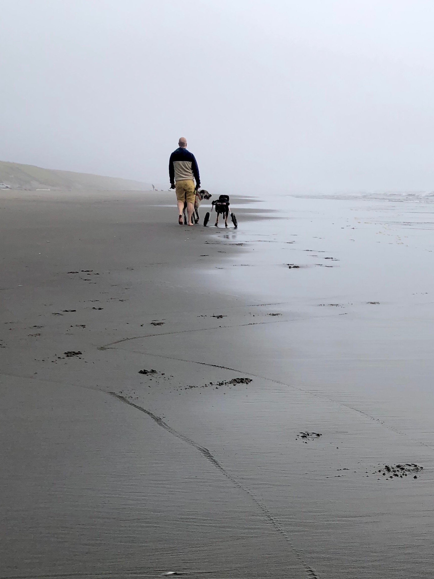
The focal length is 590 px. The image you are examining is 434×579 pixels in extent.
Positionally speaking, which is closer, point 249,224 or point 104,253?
point 104,253

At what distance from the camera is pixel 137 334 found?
383 centimetres

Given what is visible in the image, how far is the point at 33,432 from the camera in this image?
225 centimetres

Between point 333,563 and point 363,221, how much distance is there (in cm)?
1438

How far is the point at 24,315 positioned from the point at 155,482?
2.65 metres

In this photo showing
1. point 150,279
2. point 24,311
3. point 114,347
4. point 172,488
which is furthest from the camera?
point 150,279

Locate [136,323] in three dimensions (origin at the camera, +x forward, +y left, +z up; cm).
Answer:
(411, 56, -24)

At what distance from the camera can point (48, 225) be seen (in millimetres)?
11809

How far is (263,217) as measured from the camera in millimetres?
16624

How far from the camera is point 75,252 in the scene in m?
7.78

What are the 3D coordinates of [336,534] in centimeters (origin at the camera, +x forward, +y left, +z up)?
(164, -33, -68)

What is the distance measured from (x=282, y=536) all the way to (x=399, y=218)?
16.1m

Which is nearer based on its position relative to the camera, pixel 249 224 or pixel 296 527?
pixel 296 527

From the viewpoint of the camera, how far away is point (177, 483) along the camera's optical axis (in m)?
1.89

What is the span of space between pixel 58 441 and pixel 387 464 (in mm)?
1189

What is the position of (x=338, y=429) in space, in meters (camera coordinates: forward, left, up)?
(2.36, -0.49, -0.56)

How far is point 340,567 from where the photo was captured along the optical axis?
59.1 inches

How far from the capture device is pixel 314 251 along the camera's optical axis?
864cm

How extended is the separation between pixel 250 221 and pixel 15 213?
6006mm

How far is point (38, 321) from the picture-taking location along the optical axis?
13.3 ft

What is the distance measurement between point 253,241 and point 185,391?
7.34m

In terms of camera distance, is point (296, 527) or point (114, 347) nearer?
point (296, 527)

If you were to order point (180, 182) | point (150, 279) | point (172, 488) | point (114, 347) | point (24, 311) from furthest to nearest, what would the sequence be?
1. point (180, 182)
2. point (150, 279)
3. point (24, 311)
4. point (114, 347)
5. point (172, 488)
